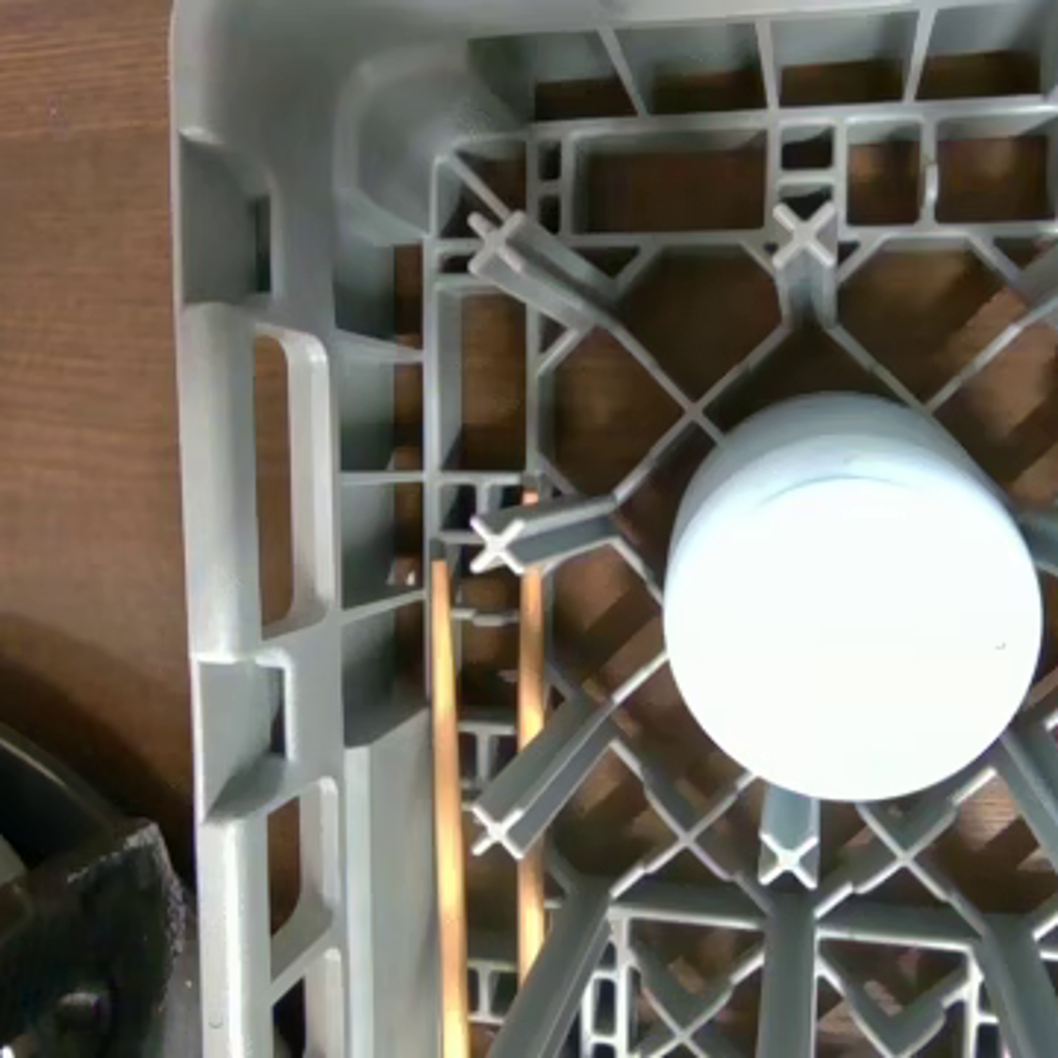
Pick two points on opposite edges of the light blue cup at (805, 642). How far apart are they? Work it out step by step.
Physical size ≈ 5.8 cm
Opposite edges: (711, 737), (977, 471)
Size in pixels = √((977 − 711)² + (737 − 471)²) = 376 px
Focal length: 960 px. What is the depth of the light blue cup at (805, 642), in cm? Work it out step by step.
Distance = focal length × physical size / size in pixels = 960 × 5.8 / 376 = 14.8 cm
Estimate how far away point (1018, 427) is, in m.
0.238
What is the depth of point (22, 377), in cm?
30.1
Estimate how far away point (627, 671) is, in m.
0.258
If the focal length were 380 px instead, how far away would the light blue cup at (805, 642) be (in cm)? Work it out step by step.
Distance = focal length × physical size / size in pixels = 380 × 5.8 / 376 = 5.9 cm
